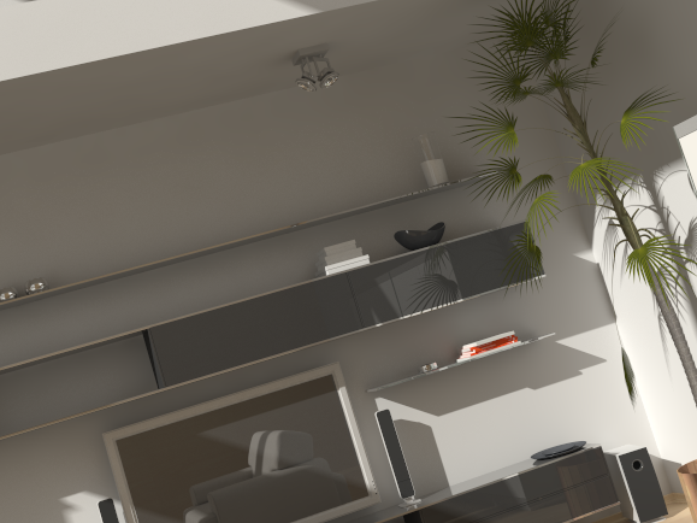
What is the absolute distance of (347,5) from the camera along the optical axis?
4635 millimetres

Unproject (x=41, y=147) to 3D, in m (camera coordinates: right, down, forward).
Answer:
(-1.54, -0.57, 5.28)

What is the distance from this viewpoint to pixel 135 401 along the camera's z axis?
5203 mm

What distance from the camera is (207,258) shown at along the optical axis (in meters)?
5.41

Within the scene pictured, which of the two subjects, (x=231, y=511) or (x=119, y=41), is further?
(x=231, y=511)

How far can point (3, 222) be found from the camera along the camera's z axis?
204 inches

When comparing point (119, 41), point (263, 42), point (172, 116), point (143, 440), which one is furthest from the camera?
point (172, 116)

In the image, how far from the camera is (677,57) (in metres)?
4.86

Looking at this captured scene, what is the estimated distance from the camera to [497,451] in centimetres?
565

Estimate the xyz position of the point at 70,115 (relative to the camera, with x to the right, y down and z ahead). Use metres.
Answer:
(-1.30, -0.68, 4.93)

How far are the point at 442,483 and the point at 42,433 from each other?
203 cm

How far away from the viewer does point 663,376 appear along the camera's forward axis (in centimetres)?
565

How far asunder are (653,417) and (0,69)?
3811mm

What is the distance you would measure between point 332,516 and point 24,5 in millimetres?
2793

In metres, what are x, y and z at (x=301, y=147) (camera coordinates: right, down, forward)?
(-0.25, -0.60, 5.64)

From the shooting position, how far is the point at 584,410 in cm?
582

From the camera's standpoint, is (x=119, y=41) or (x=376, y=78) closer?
(x=119, y=41)

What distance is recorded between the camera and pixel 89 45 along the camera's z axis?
170 inches

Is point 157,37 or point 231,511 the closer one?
point 157,37

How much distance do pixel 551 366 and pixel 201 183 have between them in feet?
6.94

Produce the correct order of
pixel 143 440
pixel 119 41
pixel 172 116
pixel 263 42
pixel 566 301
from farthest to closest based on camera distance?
pixel 566 301
pixel 172 116
pixel 143 440
pixel 263 42
pixel 119 41

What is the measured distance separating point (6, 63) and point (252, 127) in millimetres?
1626

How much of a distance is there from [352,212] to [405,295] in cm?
53
